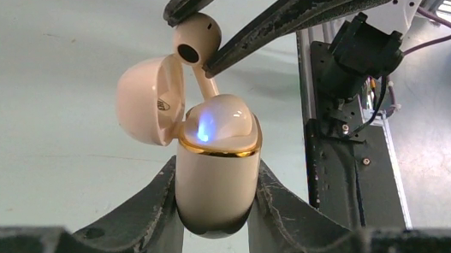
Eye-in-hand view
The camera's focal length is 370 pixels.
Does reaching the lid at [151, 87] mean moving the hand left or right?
left
